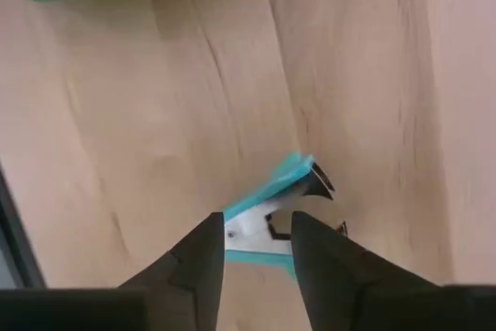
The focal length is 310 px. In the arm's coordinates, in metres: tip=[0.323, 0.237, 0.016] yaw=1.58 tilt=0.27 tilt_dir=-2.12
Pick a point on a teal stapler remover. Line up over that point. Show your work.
Teal stapler remover: at (276, 208)
Going straight down, the gripper lands at: (265, 211)
Error right in the image ≈ 0.004 m
Error up in the image ≈ 0.001 m
Image right, in the arm's axes = (cos(yaw), sin(yaw)) = (cos(1.58), sin(1.58)) = (-0.009, 1.000)
Image up, in the arm's axes = (-sin(yaw), cos(yaw)) = (-1.000, -0.009)
Move = error right * image right + error up * image up = 0.004 * (-0.009, 1.000) + 0.001 * (-1.000, -0.009) = (-0.001, 0.004) m
New position = tip + move = (0.323, 0.237) + (-0.001, 0.004) = (0.322, 0.241) m
Length of the move = sqrt((-0.001)^2 + 0.004^2) = 0.004 m
Lined up before moving (within 0.02 m)? 0.004 < 0.02, so yes
